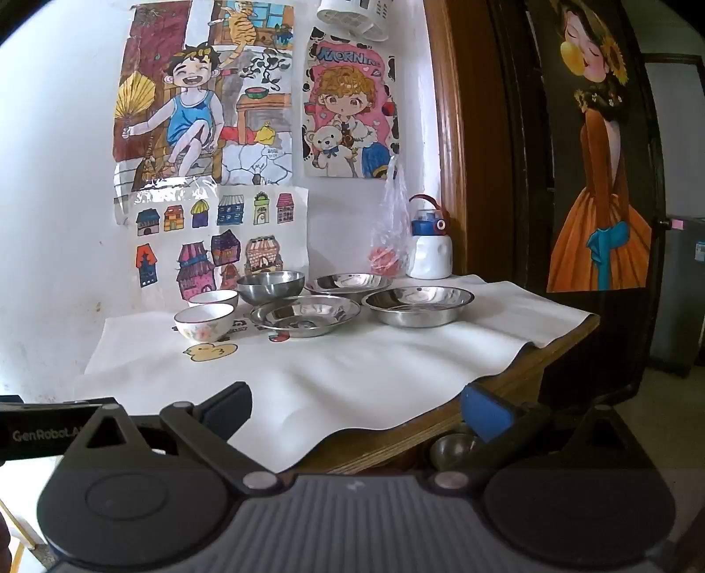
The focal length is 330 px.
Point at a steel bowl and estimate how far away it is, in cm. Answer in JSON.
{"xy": [307, 315], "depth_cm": 50.8}
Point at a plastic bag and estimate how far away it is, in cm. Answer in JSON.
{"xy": [387, 257], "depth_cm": 73.4}
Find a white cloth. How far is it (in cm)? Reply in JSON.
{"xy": [370, 374], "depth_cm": 33.0}
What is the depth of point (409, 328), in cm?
44.6
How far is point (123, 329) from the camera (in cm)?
46.0
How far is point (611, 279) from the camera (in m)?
0.922
